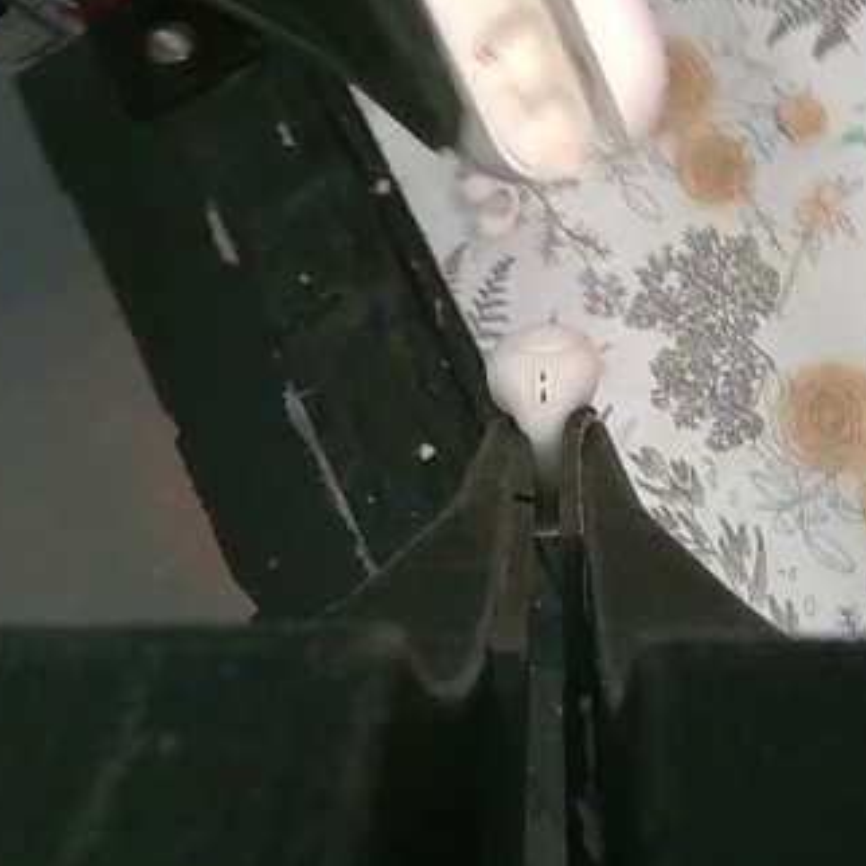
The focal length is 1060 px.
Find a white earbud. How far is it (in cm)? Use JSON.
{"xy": [547, 367], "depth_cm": 14.1}
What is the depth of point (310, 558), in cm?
42.3
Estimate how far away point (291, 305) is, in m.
0.443
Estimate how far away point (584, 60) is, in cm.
19.1
